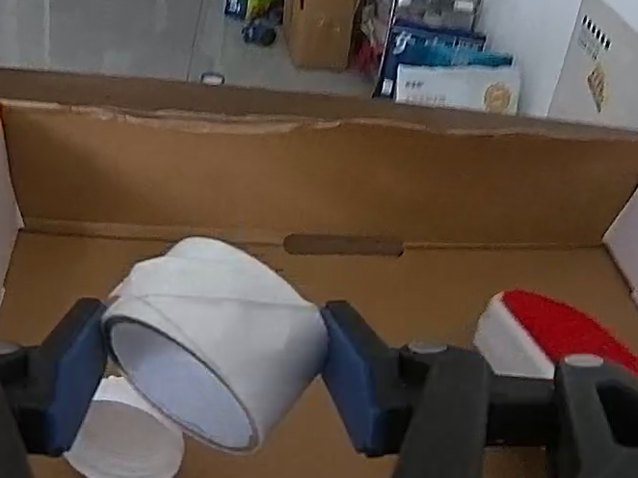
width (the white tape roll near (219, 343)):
41 millimetres
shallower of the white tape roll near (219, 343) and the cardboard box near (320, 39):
the white tape roll
